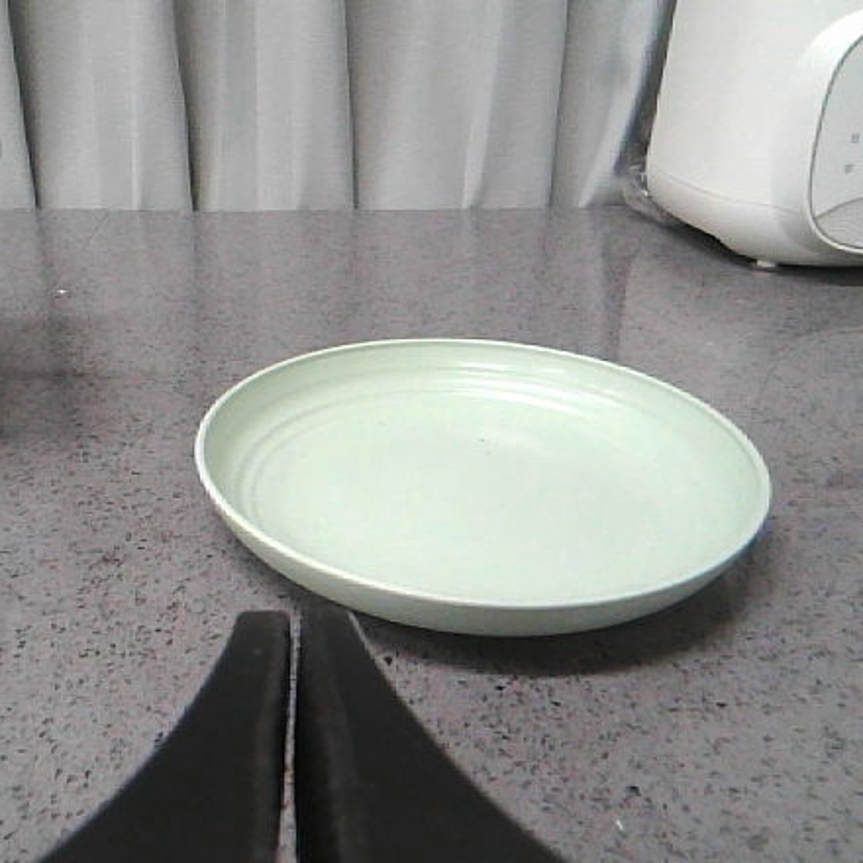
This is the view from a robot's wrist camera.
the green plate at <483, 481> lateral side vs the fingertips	Right.
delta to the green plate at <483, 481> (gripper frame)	2.9 inches right, then 2.9 inches down, then 9.2 inches forward.
